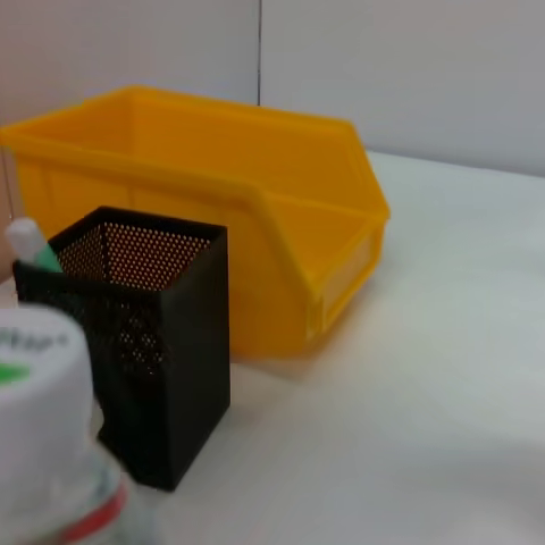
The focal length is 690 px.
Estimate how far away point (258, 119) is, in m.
0.494
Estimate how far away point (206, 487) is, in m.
0.337
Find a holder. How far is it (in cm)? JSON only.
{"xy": [133, 342], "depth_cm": 29.5}
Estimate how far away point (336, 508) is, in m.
0.329
